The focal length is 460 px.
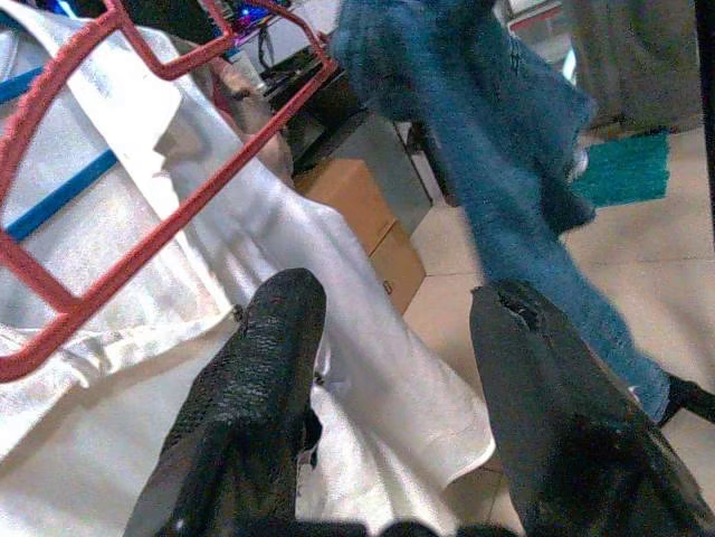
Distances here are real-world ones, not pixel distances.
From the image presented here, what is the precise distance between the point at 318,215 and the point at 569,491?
38.4cm

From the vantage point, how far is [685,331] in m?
0.866

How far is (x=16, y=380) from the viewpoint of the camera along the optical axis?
0.168 m

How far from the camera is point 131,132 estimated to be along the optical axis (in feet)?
0.908

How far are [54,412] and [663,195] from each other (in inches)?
53.17

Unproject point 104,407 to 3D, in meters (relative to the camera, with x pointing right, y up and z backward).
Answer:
(-0.124, -0.067, -0.217)

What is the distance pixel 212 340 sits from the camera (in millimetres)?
286

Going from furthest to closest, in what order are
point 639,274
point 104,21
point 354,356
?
1. point 639,274
2. point 354,356
3. point 104,21

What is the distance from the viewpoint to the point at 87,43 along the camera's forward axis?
0.757ft

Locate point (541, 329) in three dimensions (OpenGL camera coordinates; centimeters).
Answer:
(2.9, -1.0, -7.4)

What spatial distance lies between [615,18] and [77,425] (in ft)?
4.777

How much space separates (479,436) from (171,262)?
435 mm

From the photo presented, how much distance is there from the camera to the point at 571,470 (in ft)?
0.208

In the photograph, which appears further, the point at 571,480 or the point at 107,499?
the point at 107,499

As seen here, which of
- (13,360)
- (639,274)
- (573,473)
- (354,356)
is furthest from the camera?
(639,274)

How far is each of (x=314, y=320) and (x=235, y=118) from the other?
1.195 ft

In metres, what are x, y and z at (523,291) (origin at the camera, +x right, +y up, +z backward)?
(0.030, -0.004, -0.086)

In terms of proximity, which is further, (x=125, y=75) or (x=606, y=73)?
(x=606, y=73)

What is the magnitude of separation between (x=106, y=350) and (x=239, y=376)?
0.197 meters

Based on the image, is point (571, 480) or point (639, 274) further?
point (639, 274)

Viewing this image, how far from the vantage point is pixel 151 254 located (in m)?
0.230

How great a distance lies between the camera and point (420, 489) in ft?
1.398

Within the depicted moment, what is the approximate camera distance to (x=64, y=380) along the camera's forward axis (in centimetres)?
20.1
